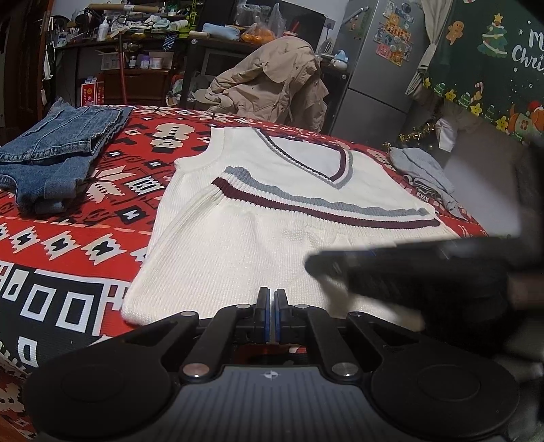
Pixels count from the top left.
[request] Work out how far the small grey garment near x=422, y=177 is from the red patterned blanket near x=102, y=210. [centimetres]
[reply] about 58.8 cm
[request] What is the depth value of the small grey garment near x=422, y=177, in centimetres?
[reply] about 48.8 cm
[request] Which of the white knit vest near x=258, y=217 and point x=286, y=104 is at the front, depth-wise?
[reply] the white knit vest near x=258, y=217
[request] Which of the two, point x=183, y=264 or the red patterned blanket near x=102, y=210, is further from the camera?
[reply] the red patterned blanket near x=102, y=210
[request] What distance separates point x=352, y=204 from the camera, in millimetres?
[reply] about 304 mm
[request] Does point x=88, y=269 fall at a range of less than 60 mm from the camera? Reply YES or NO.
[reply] NO
